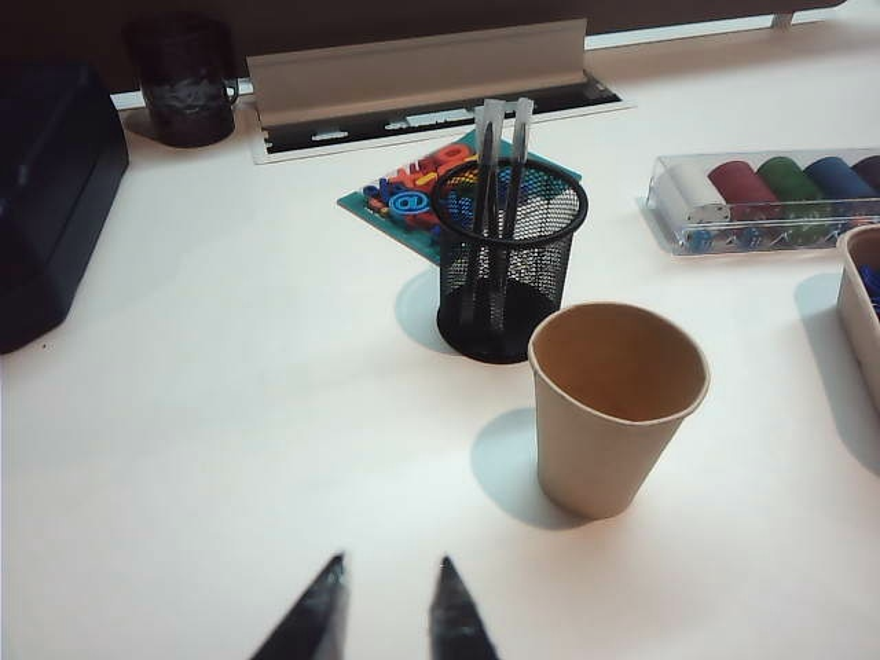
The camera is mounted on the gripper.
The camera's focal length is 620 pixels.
To line up with the pen container at [502, 257], the gripper must shift right.
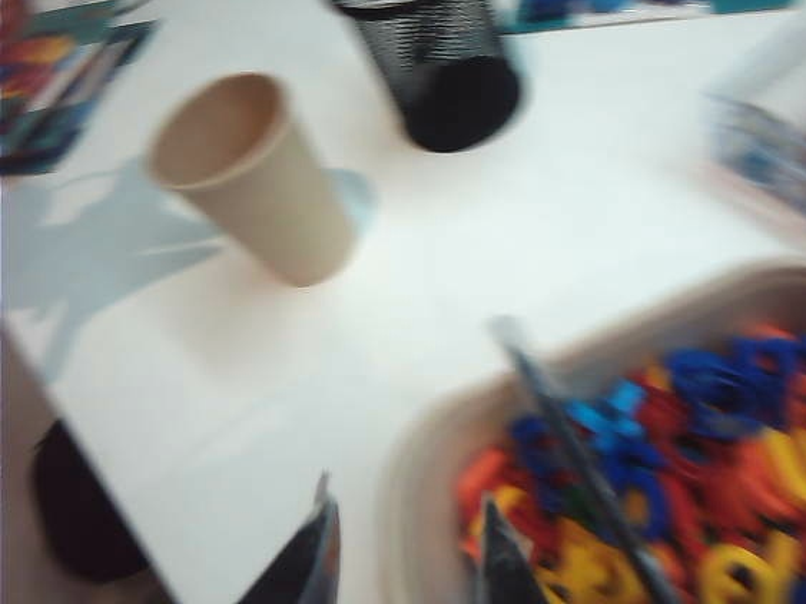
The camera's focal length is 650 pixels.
To line up with the container at [796, 296], the gripper must shift right.
